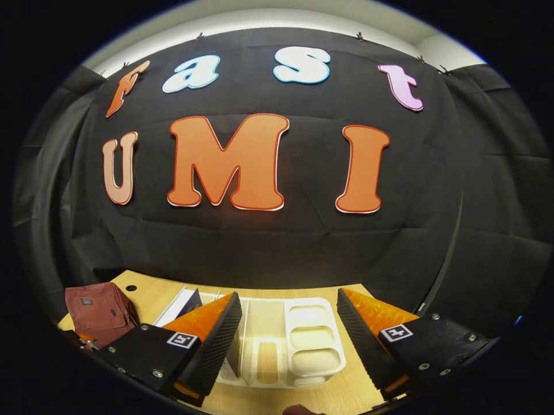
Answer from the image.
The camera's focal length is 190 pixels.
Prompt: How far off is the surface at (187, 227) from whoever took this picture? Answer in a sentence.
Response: The scene depth at the surface at (187, 227) is 186 mm.

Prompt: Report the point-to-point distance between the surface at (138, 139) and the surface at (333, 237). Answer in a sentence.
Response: A string stretched from the surface at (138, 139) to the surface at (333, 237) would measure 254 mm.

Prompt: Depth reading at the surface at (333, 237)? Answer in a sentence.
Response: In camera coordinates, the surface at (333, 237) has a depth of 186 mm.

